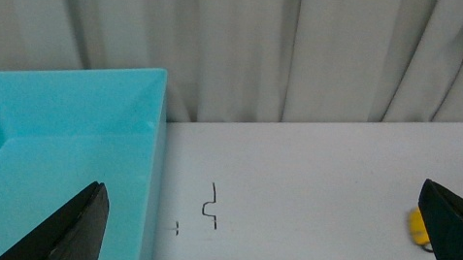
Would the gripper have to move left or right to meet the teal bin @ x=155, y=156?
To center on the teal bin @ x=155, y=156, the arm must translate left.
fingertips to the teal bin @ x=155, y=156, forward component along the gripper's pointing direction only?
The forward offset of the teal bin @ x=155, y=156 from the gripper's fingertips along the tool axis is 23 cm.
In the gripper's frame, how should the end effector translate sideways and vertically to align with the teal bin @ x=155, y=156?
The alignment correction needed for the teal bin @ x=155, y=156 in the gripper frame is 7 cm to the left and 17 cm down.
